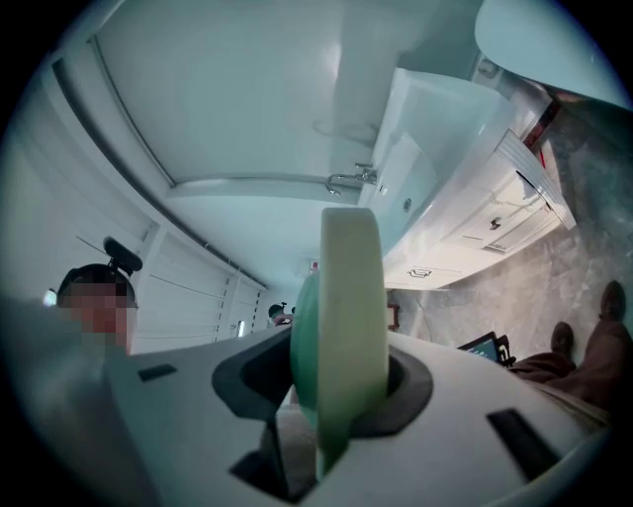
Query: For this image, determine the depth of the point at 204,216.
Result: 131.3 centimetres
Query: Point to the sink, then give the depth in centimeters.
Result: 435,197, 25.8 centimetres
